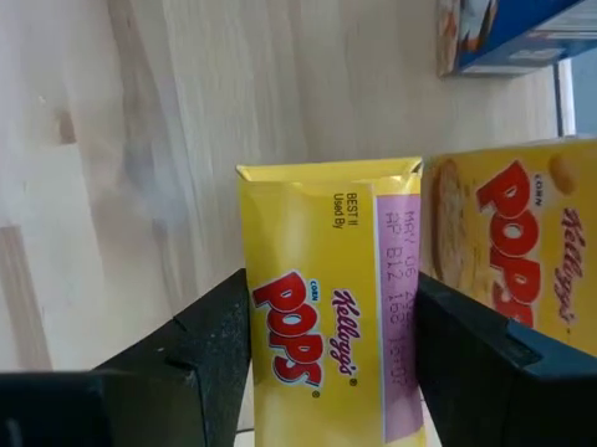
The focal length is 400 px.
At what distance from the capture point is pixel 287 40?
0.20 m

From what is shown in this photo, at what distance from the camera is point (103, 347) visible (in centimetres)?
25.9

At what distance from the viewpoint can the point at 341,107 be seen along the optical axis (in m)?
0.21

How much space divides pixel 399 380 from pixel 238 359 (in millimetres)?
36

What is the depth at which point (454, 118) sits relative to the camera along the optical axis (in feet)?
0.69

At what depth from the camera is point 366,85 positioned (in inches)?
8.14

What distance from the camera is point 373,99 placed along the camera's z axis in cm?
20.8

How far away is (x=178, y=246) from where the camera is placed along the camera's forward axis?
0.834ft

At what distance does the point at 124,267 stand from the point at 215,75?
0.13 metres

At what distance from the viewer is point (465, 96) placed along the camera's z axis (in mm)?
210

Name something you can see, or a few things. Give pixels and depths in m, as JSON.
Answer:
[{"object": "yellow cereal box", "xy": [332, 325], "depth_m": 0.087}]

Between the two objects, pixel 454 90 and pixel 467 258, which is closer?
pixel 467 258

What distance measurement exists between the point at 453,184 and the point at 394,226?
0.11m

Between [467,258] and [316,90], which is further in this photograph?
[316,90]

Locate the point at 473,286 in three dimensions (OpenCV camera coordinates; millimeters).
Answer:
(73, 26, 168)

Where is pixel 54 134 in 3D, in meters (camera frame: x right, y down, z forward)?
(-0.148, -0.054, 0.243)

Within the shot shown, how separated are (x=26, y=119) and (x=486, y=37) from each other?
0.25 m

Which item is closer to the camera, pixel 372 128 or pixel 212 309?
pixel 212 309
